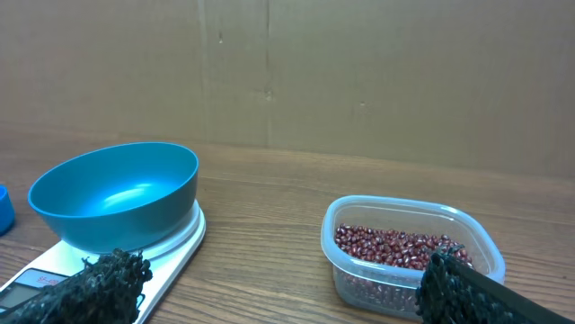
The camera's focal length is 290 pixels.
Query: In the approach direction, what's the distance between the fingertips and the white scale at (58,264)?
A. 159 mm
B. 89 mm
Result: A
Query: What distance lies between the blue bowl at (112,198) and the tips of the gripper?
A. 35 mm
B. 76 mm
C. 359 mm
D. 166 mm
Result: C
Query: Which way, and how far, should the hand shift sideways to be centered on the white scale at (58,264)?
A. 240 mm to the left
B. 240 mm to the right
Result: A
